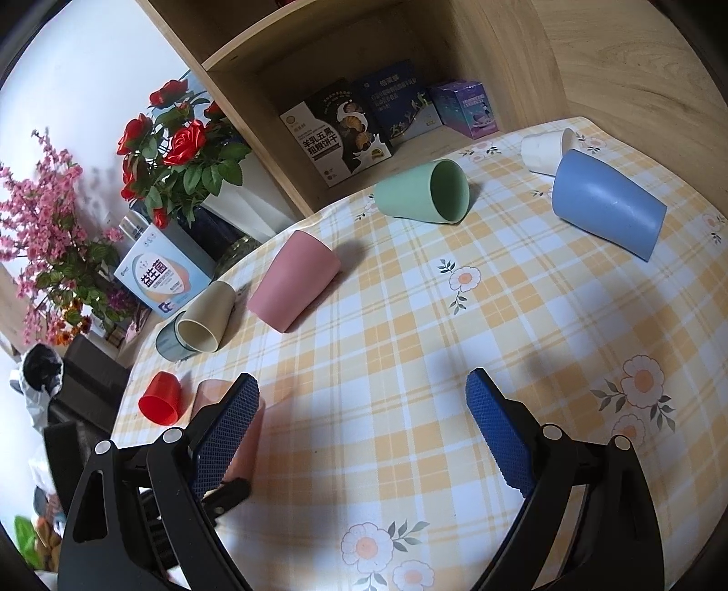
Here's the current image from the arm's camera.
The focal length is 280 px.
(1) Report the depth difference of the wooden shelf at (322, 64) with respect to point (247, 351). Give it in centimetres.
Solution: 19
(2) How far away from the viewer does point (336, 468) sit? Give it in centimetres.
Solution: 19
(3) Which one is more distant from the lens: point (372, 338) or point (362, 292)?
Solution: point (362, 292)
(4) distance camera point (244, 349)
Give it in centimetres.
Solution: 35
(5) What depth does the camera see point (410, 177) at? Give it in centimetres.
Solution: 28
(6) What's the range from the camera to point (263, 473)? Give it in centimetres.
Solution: 21
